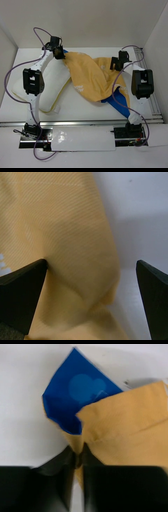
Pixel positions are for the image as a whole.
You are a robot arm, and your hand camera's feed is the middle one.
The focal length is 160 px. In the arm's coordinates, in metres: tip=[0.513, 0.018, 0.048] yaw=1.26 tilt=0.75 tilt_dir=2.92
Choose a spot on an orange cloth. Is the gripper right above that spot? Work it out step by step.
Orange cloth: pixel (45, 208)
Going straight down, the gripper lands at: (88, 264)
Error right in the picture ~ -0.037 m
Error up in the picture ~ 0.051 m
Picture right, in the arm's axes = (cos(yaw), sin(yaw)) = (cos(1.26), sin(1.26)) = (0.306, 0.952)
Picture up, in the arm's axes = (-sin(yaw), cos(yaw)) = (-0.952, 0.306)
Move = error right * picture right + error up * picture up = -0.037 * (0.306, 0.952) + 0.051 * (-0.952, 0.306) = (-0.060, -0.020) m
Goal = tip + move = (0.513, 0.018) + (-0.060, -0.020) = (0.453, -0.002) m
Length of the move = sqrt((-0.060)**2 + (-0.020)**2) = 0.063 m
Lined up (within 0.02 m)? 0.063 >= 0.02, so no
